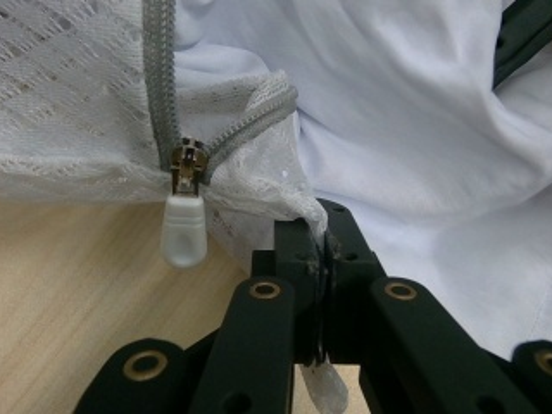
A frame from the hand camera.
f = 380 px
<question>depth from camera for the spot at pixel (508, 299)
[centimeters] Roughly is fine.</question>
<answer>14 centimeters</answer>
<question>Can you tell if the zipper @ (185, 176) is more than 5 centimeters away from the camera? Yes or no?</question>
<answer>yes</answer>
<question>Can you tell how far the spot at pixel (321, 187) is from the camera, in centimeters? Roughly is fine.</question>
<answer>13 centimeters</answer>
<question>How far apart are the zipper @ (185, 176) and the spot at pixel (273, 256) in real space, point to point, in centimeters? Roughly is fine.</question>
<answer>3 centimeters</answer>
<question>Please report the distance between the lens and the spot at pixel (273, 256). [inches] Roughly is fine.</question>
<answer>3 inches</answer>
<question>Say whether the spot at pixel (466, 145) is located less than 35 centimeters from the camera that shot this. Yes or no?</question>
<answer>yes</answer>
